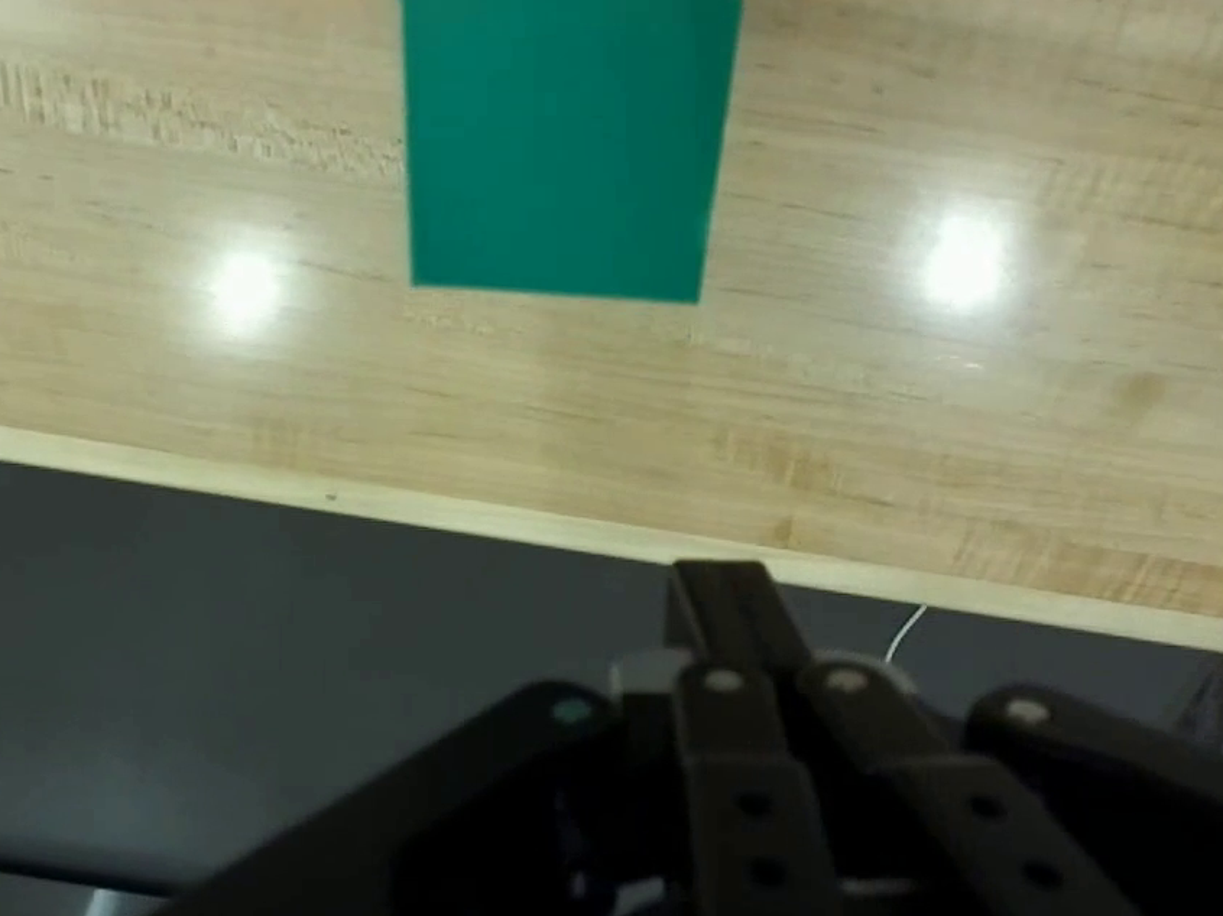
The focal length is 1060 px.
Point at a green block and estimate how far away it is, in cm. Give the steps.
Pixel: (563, 88)
Edge pixels: (406, 150), (720, 150)
Apparent size = 720 − 406 = 314 px
Physical size ≈ 4.3 cm
Depth = focal length × physical size / apparent size = 1060 × 4.3 / 314 = 14.5 cm
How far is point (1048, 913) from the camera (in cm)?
8.2
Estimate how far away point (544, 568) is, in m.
1.649
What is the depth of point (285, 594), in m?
1.741
